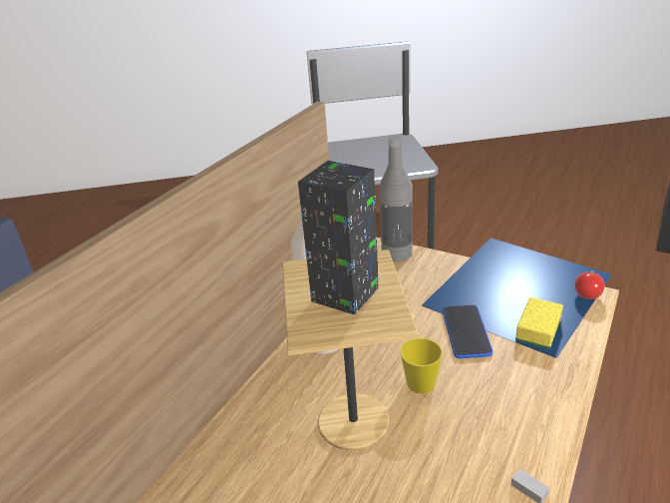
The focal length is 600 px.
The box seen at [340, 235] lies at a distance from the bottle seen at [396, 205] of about 24 inches.
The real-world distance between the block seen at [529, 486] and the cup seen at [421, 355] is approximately 12 inches.
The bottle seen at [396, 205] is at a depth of 53 inches.
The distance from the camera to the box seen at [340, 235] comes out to 31 inches.
